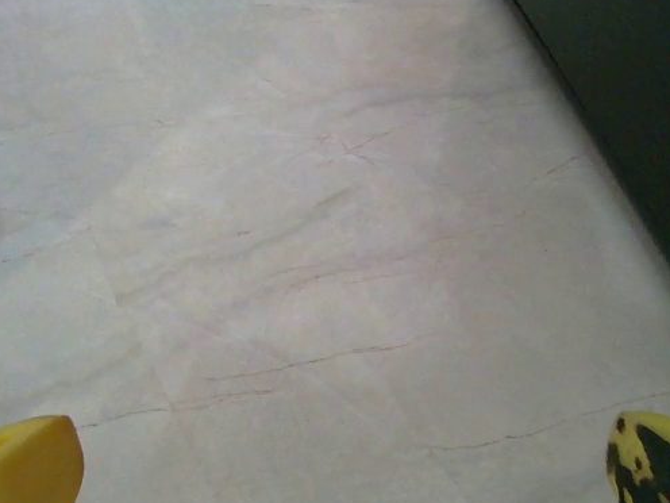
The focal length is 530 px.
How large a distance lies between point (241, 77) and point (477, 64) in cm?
11.7

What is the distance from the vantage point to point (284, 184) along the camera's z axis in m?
0.214

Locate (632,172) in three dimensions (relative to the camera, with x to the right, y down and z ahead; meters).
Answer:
(0.108, -0.029, 0.190)

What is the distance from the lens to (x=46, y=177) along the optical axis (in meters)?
0.221

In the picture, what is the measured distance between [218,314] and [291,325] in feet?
0.082

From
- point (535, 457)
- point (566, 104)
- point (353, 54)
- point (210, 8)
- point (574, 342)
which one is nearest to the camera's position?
point (535, 457)

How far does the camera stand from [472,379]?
0.162m

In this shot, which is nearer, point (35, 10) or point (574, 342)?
point (574, 342)

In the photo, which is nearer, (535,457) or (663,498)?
(663,498)

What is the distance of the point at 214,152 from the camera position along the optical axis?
0.746 ft

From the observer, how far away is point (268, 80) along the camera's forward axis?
0.846 feet

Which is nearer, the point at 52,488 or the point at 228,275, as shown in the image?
the point at 52,488

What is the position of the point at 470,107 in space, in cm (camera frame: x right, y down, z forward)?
(6.2, -6.6, 24.1)

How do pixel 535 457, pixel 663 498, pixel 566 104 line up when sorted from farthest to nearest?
pixel 566 104
pixel 535 457
pixel 663 498

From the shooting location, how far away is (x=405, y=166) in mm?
218

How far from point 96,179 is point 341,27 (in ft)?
0.501

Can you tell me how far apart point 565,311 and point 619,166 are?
6.4 centimetres

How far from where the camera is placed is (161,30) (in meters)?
0.290

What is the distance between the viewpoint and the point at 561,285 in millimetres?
181

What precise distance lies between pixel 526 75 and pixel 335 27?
0.341ft

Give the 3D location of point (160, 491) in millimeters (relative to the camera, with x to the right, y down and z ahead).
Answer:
(-48, 65, 145)

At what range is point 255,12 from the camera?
0.299m

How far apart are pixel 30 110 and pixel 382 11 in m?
0.190
